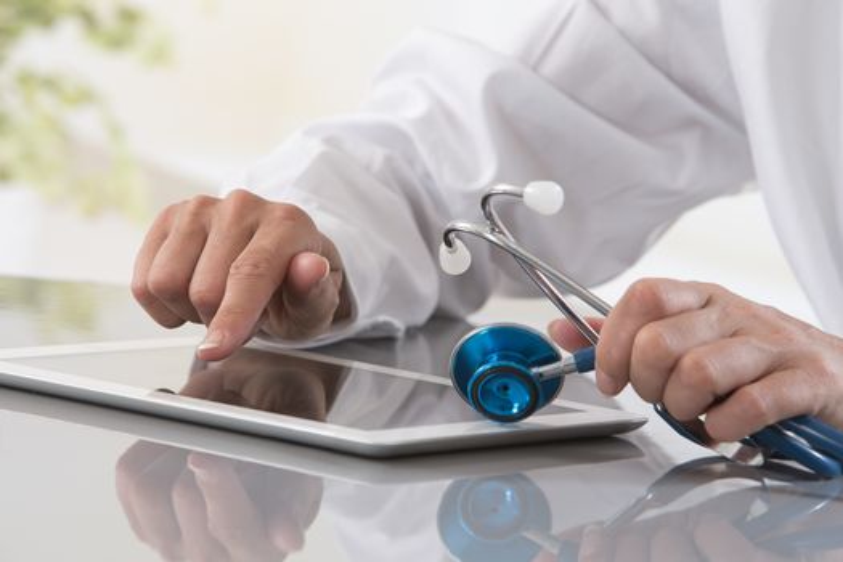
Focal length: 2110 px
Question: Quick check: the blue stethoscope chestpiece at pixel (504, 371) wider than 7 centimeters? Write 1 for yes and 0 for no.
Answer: 0

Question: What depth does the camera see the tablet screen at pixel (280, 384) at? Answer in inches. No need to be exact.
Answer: 36 inches

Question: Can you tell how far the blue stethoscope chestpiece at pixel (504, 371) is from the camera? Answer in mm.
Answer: 827 millimeters

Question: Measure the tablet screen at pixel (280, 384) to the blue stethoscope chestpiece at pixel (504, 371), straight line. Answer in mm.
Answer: 131 millimeters

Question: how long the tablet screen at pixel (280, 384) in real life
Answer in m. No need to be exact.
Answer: 0.24 meters

